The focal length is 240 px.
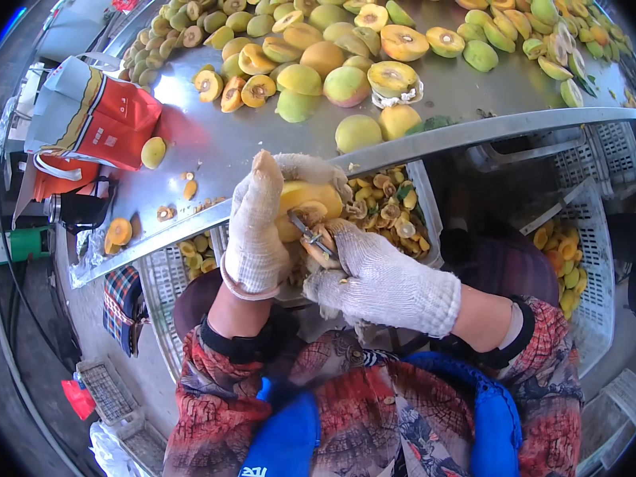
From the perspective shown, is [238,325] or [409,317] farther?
[238,325]

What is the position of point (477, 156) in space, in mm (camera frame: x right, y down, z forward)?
(346, -178, 424)

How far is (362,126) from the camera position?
27.6cm

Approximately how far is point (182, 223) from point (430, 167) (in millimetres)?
579

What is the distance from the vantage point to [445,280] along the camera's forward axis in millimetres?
166

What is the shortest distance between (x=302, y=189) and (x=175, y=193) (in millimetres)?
337

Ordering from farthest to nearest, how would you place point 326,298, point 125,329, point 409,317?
point 125,329
point 326,298
point 409,317

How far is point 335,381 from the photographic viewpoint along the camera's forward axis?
0.804ft

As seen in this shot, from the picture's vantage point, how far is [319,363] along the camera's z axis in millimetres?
344

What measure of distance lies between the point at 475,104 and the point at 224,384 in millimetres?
477

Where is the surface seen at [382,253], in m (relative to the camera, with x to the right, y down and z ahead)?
(0.048, 0.011, 0.177)

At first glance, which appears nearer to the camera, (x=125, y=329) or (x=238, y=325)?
(x=238, y=325)

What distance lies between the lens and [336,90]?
0.895 feet

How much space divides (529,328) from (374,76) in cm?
33.7

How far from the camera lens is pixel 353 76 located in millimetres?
261

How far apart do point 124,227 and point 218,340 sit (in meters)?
0.390

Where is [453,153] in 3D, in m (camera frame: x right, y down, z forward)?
(0.362, -0.227, 0.549)

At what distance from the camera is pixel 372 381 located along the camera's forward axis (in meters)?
0.230

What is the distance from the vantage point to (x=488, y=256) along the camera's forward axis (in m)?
0.303

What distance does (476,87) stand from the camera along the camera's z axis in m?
0.252

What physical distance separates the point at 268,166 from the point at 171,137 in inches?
16.77

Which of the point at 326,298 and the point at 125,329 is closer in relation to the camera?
the point at 326,298

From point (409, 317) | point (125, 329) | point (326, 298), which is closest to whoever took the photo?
point (409, 317)
